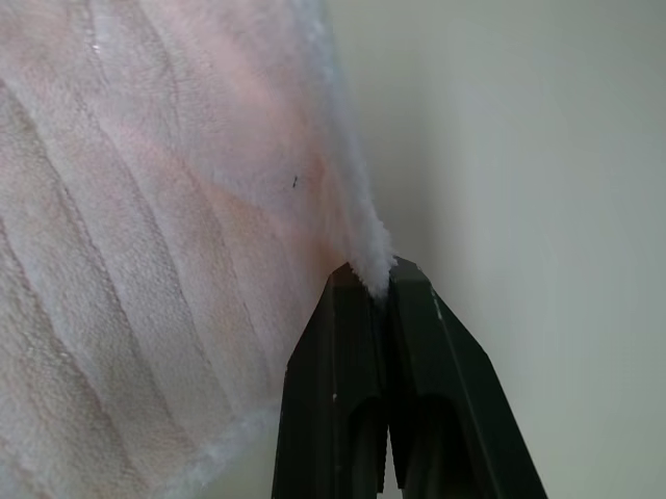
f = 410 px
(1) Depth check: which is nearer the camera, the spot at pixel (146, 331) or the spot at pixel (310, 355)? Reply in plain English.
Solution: The spot at pixel (310, 355) is in front.
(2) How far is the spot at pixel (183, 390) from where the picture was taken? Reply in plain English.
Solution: I'd estimate 93 mm.
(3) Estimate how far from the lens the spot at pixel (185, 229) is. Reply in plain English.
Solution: Close to 95 mm.
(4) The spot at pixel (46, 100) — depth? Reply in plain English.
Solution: About 88 mm.
